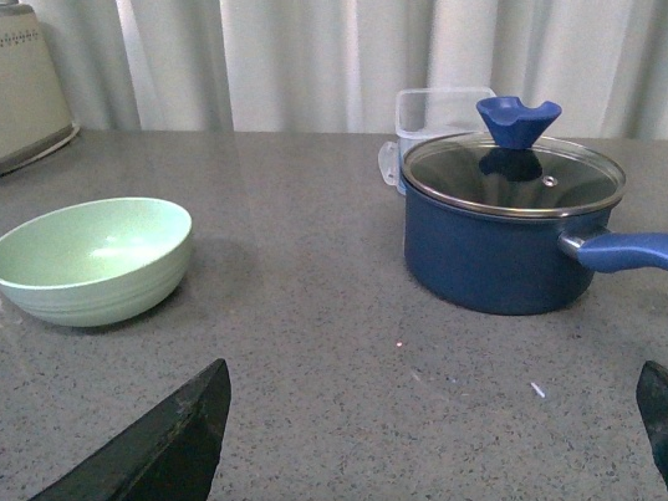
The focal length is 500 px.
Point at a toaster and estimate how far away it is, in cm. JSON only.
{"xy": [27, 113], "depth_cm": 66.5}
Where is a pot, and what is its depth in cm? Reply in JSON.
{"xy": [509, 236], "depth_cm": 33.2}
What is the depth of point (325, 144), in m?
0.730
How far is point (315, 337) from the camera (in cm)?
35.2
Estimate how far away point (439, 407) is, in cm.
29.6
